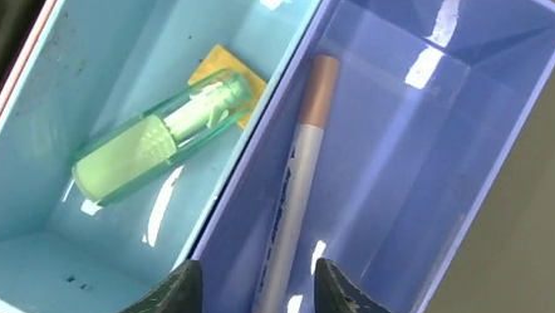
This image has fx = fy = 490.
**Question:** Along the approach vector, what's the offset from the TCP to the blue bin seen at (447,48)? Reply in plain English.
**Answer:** I'd say 4.3 in.

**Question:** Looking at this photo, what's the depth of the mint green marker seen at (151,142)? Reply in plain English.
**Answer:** Roughly 8.0 in.

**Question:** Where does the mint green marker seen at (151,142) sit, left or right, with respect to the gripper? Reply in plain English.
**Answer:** Pretty sure it's left.

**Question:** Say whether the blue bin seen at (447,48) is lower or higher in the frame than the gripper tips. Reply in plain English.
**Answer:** The blue bin seen at (447,48) is higher in the frame.

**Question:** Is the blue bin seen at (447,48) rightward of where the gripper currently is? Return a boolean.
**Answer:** true

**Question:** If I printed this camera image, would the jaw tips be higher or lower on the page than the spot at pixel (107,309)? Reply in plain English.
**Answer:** The jaw tips are higher in the camera image.

